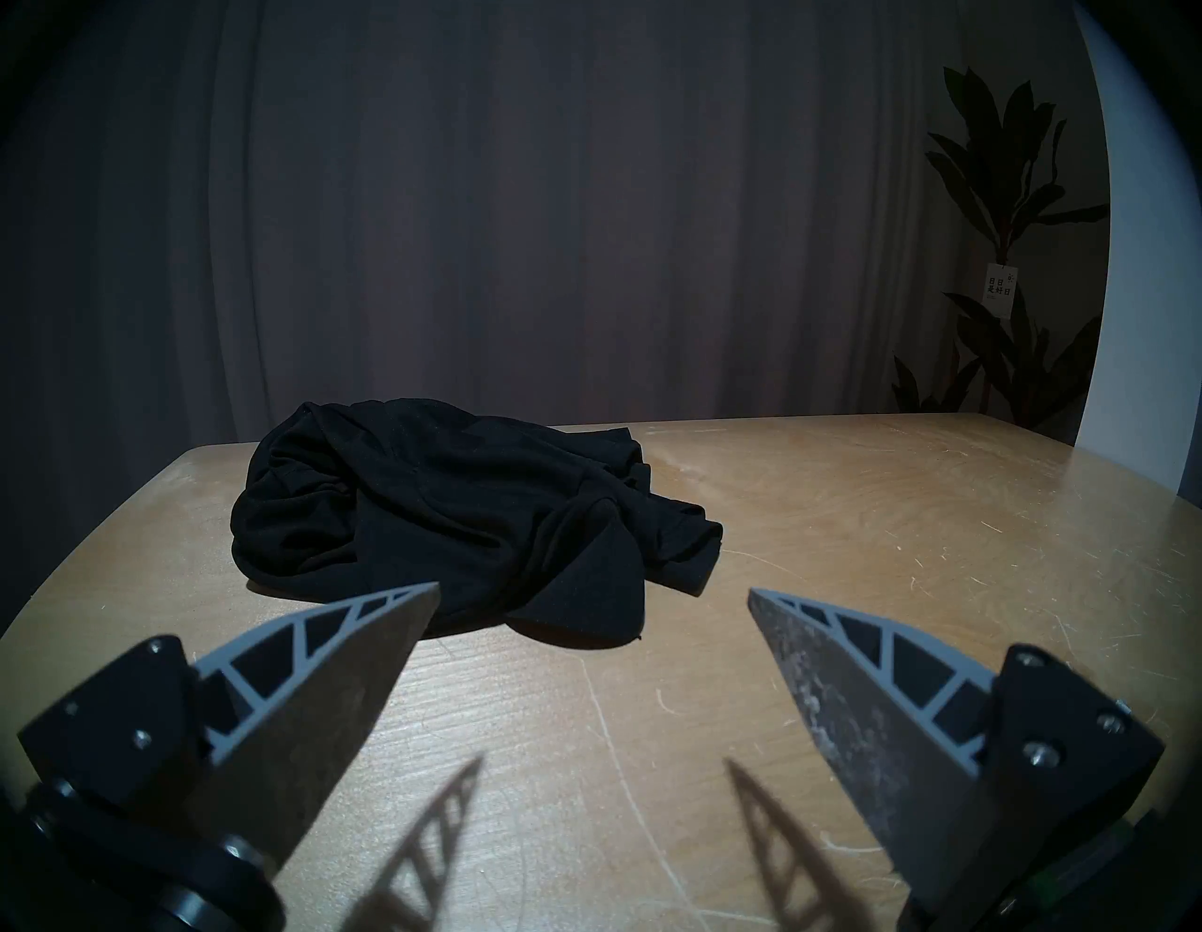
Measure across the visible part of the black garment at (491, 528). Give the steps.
True span ≈ 27.4 cm
Opposite edges: (242, 491), (716, 562)
Apparent span = √((716 − 242)² + (562 − 491)²) = 479 px
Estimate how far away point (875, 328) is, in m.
1.228
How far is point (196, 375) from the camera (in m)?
0.808
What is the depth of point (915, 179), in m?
1.095
